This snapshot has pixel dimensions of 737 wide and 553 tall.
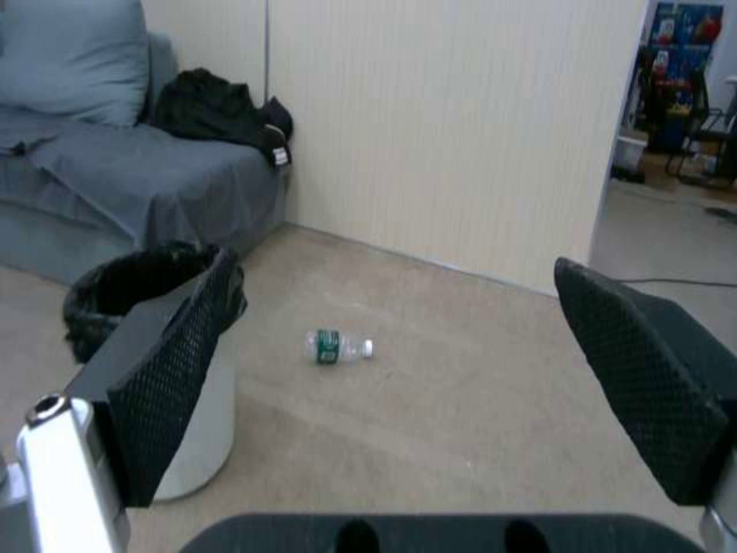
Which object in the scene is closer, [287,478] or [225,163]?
[287,478]

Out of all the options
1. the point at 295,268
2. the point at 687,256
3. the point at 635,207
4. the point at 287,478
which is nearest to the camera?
the point at 287,478

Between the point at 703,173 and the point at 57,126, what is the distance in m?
6.38

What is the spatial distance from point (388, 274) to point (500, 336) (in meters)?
0.44

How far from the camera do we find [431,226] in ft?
4.90

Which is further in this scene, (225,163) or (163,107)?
(163,107)

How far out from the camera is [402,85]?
1.41 meters

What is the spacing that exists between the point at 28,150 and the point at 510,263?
1.52m

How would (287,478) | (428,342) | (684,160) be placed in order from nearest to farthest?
(287,478) < (428,342) < (684,160)

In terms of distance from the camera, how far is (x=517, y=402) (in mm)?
903

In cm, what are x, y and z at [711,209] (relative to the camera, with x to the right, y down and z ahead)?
(288.7, -44.9, 313.0)

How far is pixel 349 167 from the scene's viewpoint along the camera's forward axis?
60.53 inches

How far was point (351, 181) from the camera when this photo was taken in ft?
5.09

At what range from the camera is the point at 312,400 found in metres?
0.83

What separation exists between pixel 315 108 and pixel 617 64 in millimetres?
1066

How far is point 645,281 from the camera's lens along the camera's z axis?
1.63 meters

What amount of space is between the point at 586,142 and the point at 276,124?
115.0 centimetres

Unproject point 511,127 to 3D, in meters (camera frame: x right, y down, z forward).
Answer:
(0.505, -0.406, 1.329)

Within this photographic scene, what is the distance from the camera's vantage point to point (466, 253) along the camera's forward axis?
147.3 cm

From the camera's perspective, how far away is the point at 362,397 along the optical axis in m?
0.86

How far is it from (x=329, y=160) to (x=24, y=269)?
3.399 ft

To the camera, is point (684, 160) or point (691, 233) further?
point (684, 160)

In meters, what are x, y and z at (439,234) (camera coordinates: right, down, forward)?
(0.277, -0.133, 1.491)
